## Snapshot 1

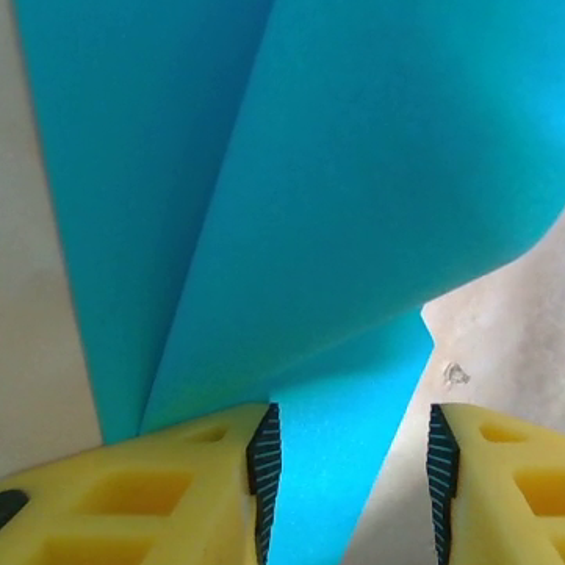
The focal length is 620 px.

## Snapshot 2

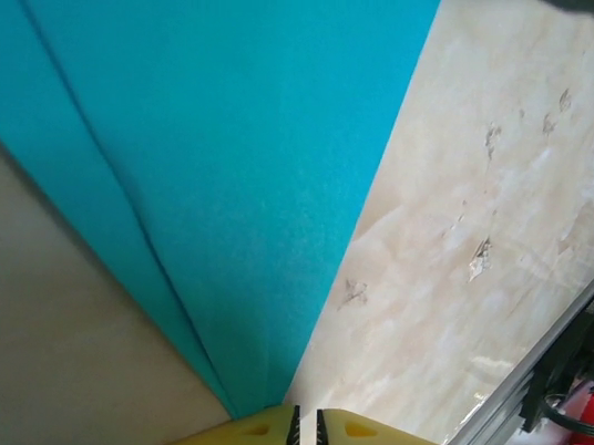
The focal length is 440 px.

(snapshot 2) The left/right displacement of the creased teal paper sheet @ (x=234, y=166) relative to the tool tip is 1 centimetre to the left.
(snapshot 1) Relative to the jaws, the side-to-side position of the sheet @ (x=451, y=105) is 1 centimetre to the right.
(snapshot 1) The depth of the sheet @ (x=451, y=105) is 7 centimetres.
